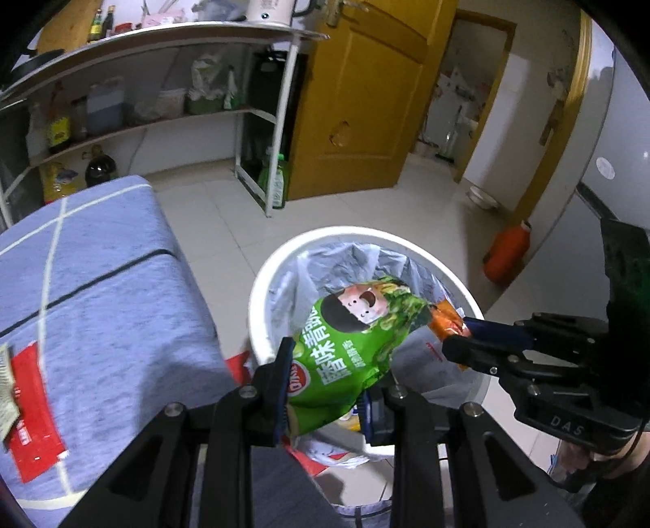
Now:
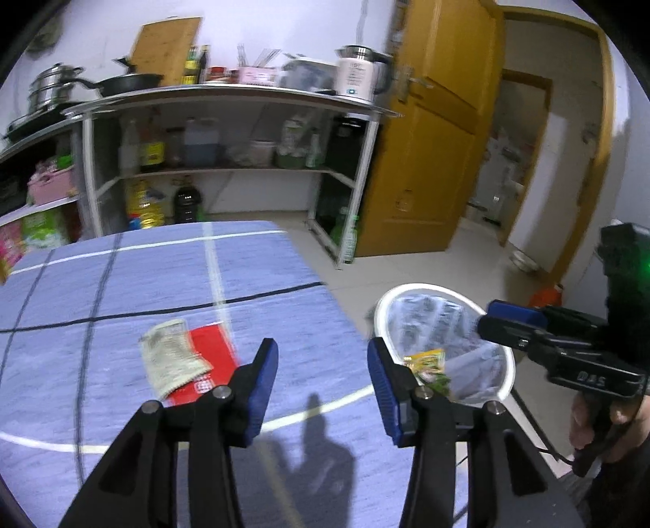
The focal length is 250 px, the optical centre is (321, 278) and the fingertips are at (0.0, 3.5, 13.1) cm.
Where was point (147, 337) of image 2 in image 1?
out of view
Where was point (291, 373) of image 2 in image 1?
[94, 419]
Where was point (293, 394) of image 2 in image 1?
[100, 454]
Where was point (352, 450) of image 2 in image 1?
out of view
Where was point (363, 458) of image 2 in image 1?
out of view
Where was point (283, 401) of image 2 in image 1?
[89, 463]
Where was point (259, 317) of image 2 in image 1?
[74, 324]
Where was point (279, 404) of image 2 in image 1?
[85, 468]
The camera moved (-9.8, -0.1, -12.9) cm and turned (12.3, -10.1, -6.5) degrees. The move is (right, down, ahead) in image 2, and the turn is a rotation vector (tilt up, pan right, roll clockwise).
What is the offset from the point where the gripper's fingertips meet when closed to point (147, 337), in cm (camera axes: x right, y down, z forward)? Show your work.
Match in image 1: out of view, so can't triangulate
Depth by eye: about 20.3 cm
Right of the camera: about -17.6 cm
Down from the camera: about 5.9 cm
From the fingertips = (right, down, depth) - fingertips = (-17.6, 5.9, 20.3) - (0.0, 3.5, 13.1) = (-17.6, 2.4, 7.2) cm
Would closing now pinch that exact spot? no
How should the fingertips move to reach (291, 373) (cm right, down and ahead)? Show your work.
Match in image 1: (94, 419)
Lens distortion: too large to triangulate
Depth by eye: about 21.6 cm
Right of the camera: about -2.8 cm
Down from the camera: about 8.7 cm
From the fingertips = (right, down, depth) - fingertips = (-2.8, 8.7, 21.6) - (0.0, 3.5, 13.1) = (-2.8, 5.2, 8.5) cm
Would closing now pinch that exact spot? no
